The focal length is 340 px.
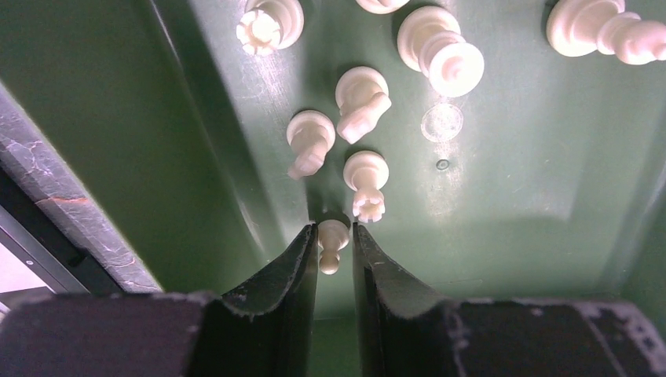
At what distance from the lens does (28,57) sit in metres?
0.064

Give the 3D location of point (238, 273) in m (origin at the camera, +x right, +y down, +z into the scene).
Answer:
(-0.042, 0.035, 0.141)

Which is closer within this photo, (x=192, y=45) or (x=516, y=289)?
(x=192, y=45)

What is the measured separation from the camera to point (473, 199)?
0.146 meters

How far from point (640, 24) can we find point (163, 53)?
5.16 inches

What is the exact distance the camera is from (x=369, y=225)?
0.155 m

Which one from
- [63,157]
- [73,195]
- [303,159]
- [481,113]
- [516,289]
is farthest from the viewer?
[516,289]

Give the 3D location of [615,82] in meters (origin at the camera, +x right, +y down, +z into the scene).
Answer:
(0.095, -0.037, 0.116)

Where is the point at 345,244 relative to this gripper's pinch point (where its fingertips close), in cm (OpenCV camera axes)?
(0.5, 0.7, 0.7)

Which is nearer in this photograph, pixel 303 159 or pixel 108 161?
pixel 108 161

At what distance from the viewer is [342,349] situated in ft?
0.591

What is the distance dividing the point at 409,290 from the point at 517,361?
0.048 meters

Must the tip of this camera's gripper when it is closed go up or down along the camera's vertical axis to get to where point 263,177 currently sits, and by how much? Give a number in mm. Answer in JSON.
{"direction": "up", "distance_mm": 24}

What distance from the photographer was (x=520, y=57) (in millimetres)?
111

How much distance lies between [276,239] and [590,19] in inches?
5.51

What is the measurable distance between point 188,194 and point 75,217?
88 millimetres

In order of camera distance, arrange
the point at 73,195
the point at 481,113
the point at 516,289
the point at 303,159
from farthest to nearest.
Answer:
the point at 516,289, the point at 73,195, the point at 481,113, the point at 303,159

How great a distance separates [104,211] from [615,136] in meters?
0.168

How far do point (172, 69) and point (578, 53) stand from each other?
5.05 inches

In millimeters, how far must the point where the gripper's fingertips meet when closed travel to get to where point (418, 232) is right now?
40

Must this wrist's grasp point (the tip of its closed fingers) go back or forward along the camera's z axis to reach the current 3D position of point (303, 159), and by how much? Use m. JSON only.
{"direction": "back", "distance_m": 0.046}

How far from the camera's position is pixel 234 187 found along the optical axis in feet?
0.468

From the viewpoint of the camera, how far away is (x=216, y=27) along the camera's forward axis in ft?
0.354

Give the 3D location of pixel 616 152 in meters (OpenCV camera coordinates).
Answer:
(0.109, -0.014, 0.131)

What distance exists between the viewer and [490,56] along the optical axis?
0.111 meters

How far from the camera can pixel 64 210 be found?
15.6cm

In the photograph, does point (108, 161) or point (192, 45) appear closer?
point (108, 161)
